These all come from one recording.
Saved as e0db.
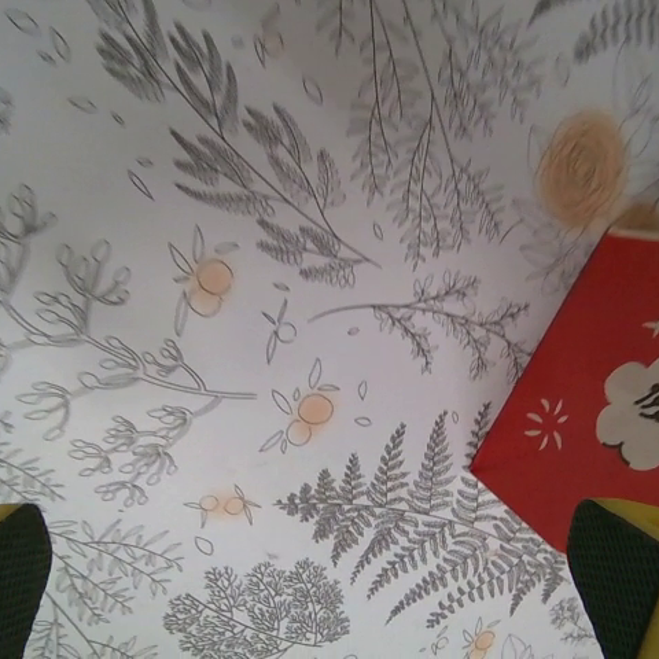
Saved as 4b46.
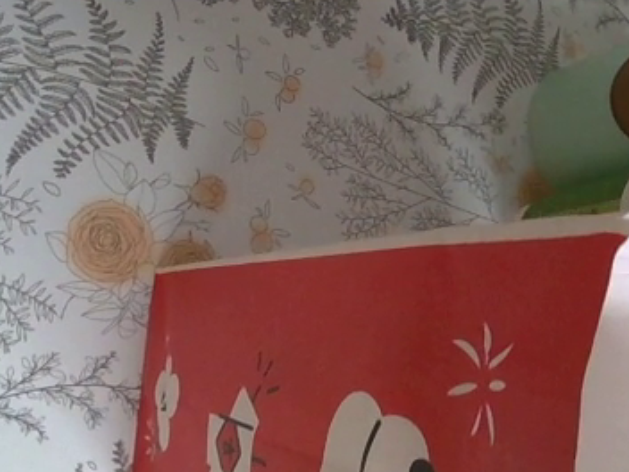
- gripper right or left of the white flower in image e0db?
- Left
